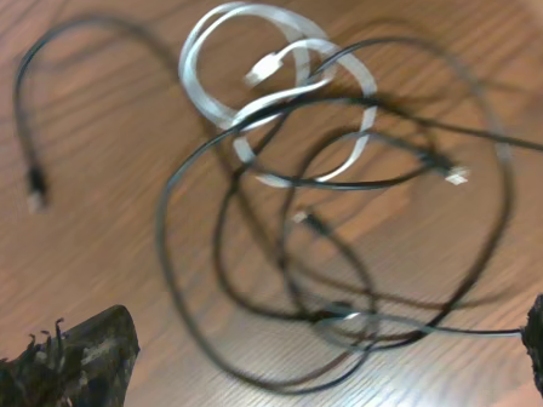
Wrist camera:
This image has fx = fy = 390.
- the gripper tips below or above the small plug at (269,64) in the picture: below
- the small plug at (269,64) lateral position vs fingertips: left: 0.04 m
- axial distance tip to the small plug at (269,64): 0.28 m
